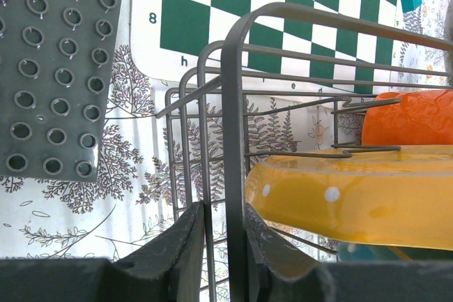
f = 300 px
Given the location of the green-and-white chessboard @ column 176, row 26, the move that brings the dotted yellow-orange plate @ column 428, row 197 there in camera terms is 108 mm to the left, 108 mm up and 93 mm forward.
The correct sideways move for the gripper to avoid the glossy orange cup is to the left.
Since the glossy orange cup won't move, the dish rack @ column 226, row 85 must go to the right in the image to meet it.
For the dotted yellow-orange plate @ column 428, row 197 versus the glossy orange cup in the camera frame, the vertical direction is down.
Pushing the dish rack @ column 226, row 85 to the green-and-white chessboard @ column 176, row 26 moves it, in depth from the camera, farther
